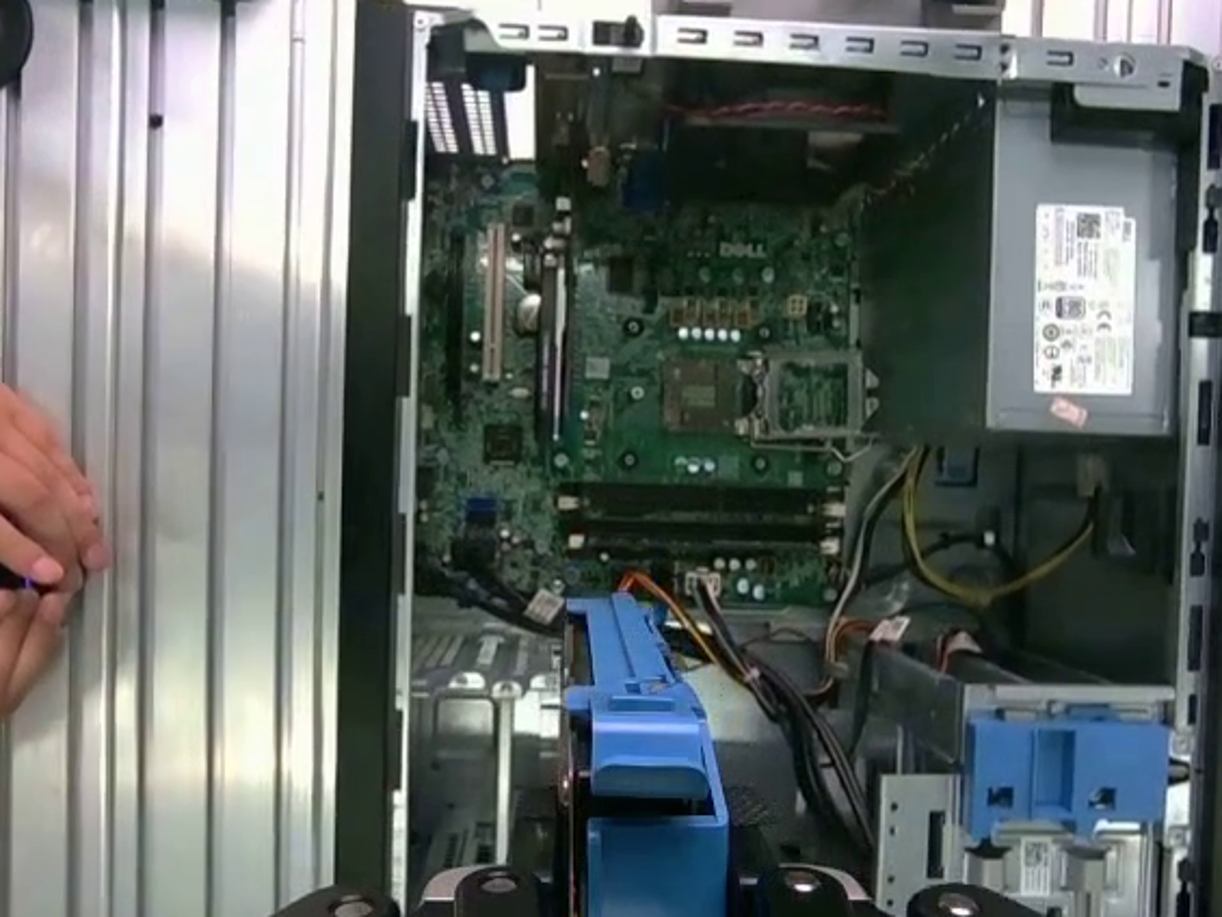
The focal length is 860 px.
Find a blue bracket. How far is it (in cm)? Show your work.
Location: (658, 855)
Endpoints: (592, 802), (722, 792)
Size in pixels = sqrt((722 - 592)^2 + (802 - 792)^2) = 130 px
Physical size: about 2.0 cm
Depth = focal length * physical size / size in pixels = 860 * 2.0 / 130 = 13.2 cm
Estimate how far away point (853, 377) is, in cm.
47.5
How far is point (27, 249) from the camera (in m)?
0.49
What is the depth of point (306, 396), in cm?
49.7
